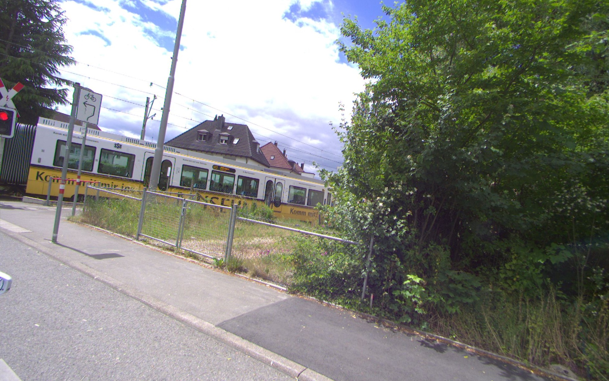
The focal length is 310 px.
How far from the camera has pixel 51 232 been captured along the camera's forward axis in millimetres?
7169

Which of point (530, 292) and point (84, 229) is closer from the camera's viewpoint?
point (530, 292)

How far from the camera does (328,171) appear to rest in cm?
508

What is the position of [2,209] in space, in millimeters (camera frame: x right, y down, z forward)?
(-9501, 312, 9808)

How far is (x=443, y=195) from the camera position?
15.2ft

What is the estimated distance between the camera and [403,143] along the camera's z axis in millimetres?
4877

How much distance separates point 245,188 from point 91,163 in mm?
8861

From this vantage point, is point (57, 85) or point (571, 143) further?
point (57, 85)

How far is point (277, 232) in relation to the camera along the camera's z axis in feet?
39.4

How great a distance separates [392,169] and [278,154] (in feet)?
174

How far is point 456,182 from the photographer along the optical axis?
4343mm

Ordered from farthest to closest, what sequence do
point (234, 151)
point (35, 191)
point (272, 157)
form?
point (272, 157) > point (234, 151) > point (35, 191)

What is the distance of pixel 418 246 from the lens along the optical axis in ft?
15.2

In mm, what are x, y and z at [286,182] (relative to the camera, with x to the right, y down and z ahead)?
(-1358, -1122, 21538)

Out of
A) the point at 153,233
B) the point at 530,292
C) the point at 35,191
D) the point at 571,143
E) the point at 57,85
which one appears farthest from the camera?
the point at 57,85

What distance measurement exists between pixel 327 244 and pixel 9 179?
15.4 m

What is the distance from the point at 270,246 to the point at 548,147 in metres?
6.52

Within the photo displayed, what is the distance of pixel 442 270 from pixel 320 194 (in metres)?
21.8

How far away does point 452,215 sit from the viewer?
552cm

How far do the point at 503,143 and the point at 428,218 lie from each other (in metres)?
1.45

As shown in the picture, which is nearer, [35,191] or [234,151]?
[35,191]

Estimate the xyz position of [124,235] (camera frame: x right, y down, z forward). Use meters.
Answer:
(-4.40, 0.84, 7.61)

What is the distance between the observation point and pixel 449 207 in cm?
458
